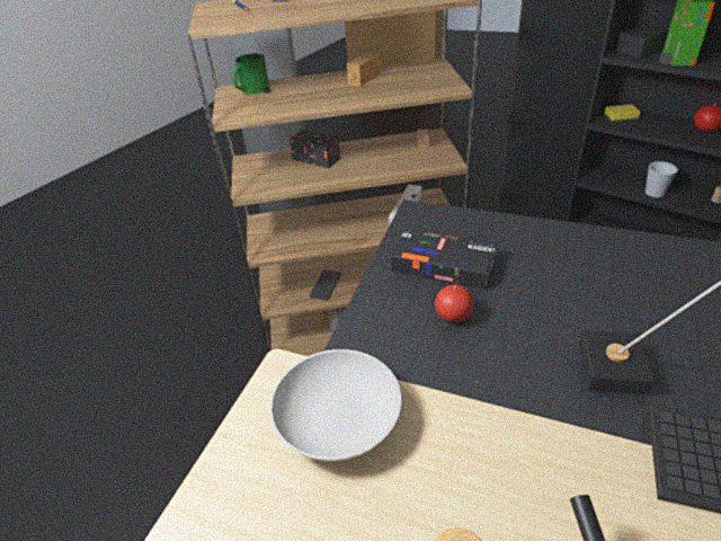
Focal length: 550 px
<question>depth of the bowl near (x=335, y=405)
(A) 18.0 in
(B) 30.7 in</question>
<answer>B</answer>
<question>Estimate depth: the box near (x=444, y=257).
(A) 72.9 in
(B) 38.2 in</question>
<answer>B</answer>
<question>How far is the point at (x=615, y=232) from me, looking through this camera?
(A) 128.5 in
(B) 72.9 in
(C) 41.4 in</question>
<answer>C</answer>
<question>Looking at this photo, what's the depth of the point at (x=584, y=360)?
(A) 31.8 in
(B) 61.2 in
(C) 226.9 in
(D) 117.9 in</question>
<answer>A</answer>
